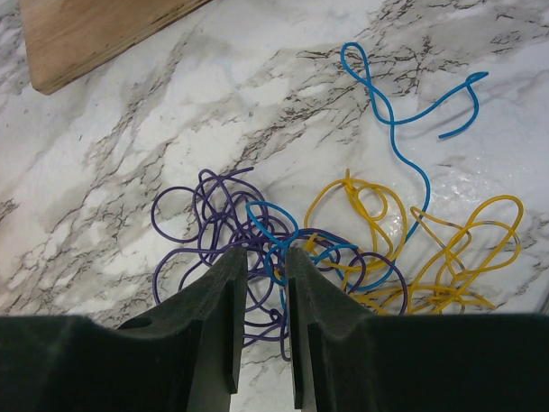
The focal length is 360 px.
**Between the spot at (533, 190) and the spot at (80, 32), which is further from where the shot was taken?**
spot at (80, 32)

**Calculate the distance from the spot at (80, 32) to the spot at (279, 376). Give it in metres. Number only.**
0.292

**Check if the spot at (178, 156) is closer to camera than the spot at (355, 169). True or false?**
false

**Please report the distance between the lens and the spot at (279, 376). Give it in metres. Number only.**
0.202

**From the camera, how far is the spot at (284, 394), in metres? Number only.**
0.199

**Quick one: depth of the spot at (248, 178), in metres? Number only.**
0.226

